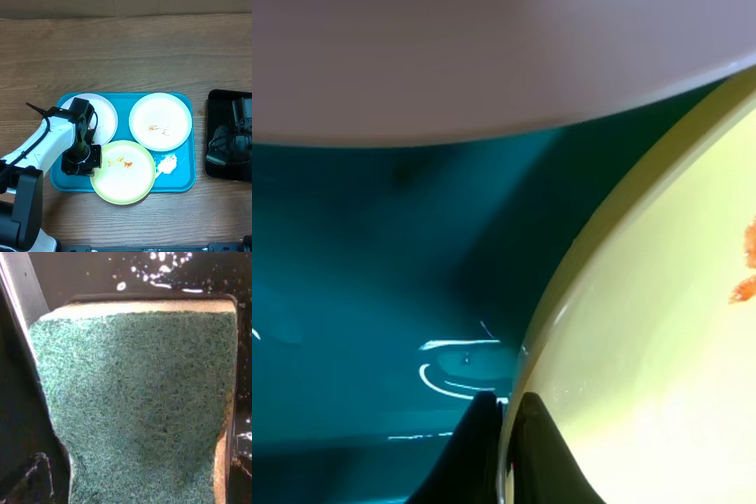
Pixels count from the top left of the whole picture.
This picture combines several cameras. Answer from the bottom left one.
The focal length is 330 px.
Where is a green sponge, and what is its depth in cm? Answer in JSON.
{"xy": [141, 394], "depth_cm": 8.4}
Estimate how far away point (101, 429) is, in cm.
8.8
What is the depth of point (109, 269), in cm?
11.1
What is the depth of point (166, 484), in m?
0.090
